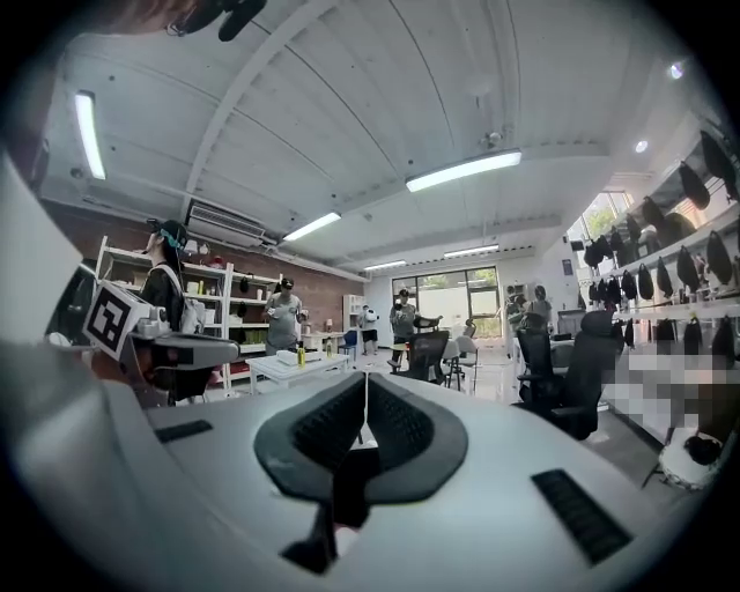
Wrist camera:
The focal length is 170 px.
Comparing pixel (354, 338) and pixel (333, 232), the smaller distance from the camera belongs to pixel (333, 232).
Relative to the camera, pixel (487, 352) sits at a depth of 3.99 metres.
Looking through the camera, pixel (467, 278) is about 4.63 metres away.
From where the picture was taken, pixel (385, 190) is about 2.09 metres away.
